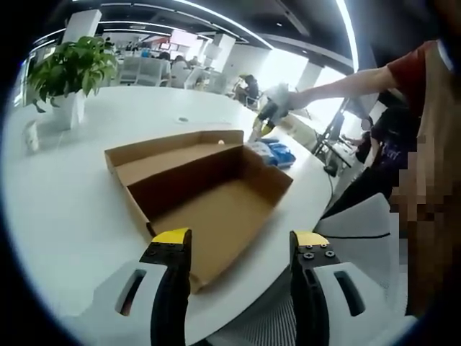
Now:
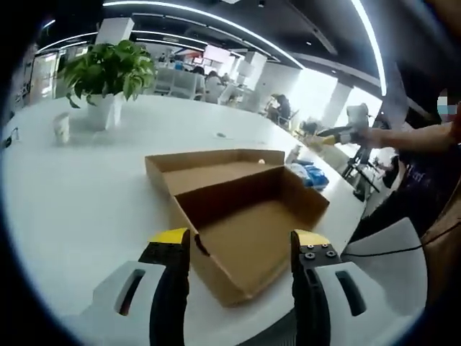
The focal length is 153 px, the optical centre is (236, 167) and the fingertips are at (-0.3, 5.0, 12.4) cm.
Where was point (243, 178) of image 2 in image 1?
[196, 161]
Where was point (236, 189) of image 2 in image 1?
[192, 173]
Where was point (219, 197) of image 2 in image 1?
[174, 182]
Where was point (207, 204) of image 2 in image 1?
[163, 191]
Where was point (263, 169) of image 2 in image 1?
[220, 150]
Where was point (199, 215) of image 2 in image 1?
[156, 203]
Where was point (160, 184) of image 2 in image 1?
[116, 176]
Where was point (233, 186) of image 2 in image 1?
[188, 170]
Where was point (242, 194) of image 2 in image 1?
[200, 177]
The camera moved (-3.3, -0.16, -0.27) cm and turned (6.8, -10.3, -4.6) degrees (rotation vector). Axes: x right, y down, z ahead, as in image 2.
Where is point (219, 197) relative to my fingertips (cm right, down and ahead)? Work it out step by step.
In image 1: (174, 182)
Lens distortion: too large to triangulate
Depth ≈ 26.0 cm
Right of the camera ≈ -3.1 cm
Down from the camera ≈ 5.1 cm
Offset = (right, down, depth) - fingertips = (-3.1, 5.1, 26.0) - (-0.3, 5.0, 12.4) = (-2.8, 0.1, 13.6) cm
If I closed now, would that point be between the fingertips? no
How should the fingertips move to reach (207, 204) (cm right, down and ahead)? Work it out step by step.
In image 1: (163, 191)
Lens distortion: too large to triangulate
Depth ≈ 24.8 cm
Right of the camera ≈ -4.9 cm
Down from the camera ≈ 6.1 cm
Offset = (right, down, depth) - fingertips = (-4.9, 6.1, 24.8) - (-0.3, 5.0, 12.4) = (-4.6, 1.1, 12.4) cm
If I closed now, would that point be between the fingertips? no
